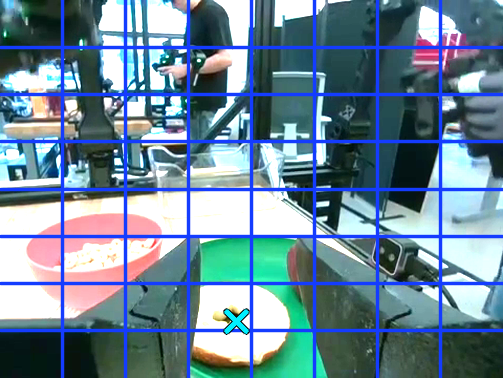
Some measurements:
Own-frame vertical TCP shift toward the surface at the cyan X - Down
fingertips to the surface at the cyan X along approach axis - 0.161 m
